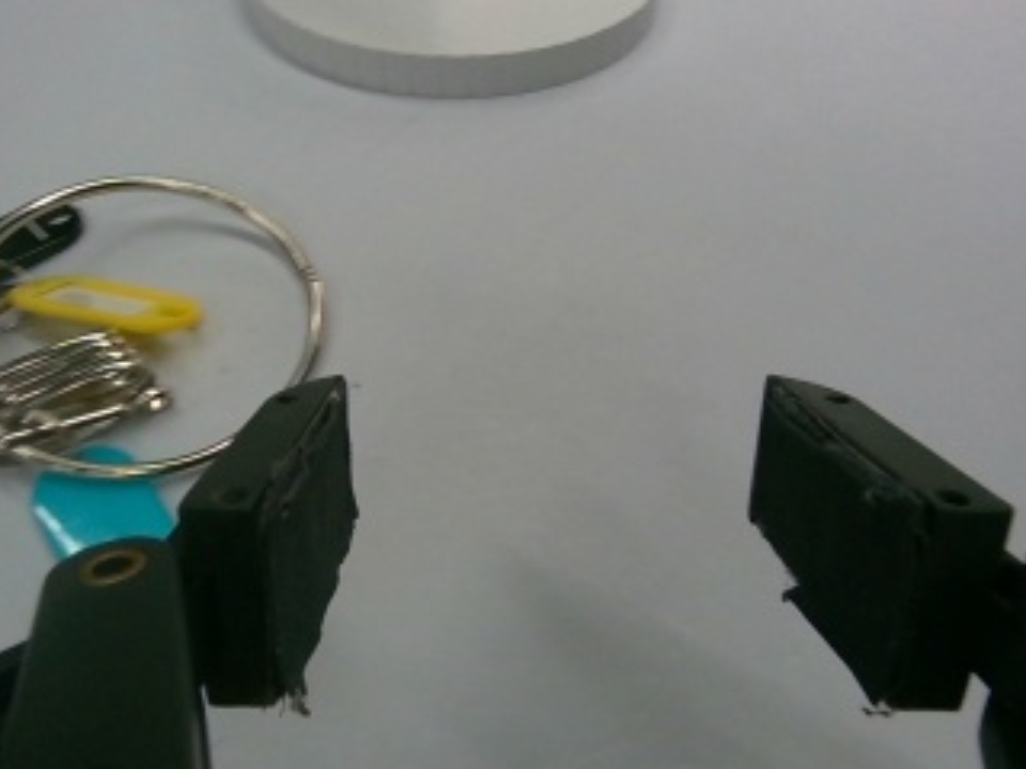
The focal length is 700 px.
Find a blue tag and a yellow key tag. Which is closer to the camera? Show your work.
Blue tag: at (91, 511), depth ≈ 14.4 cm
Yellow key tag: at (104, 302), depth ≈ 18.0 cm
Comparison: 14.4 < 18.0
Closer: blue tag
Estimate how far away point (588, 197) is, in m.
0.216
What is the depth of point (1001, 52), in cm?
27.4
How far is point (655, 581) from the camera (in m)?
0.146
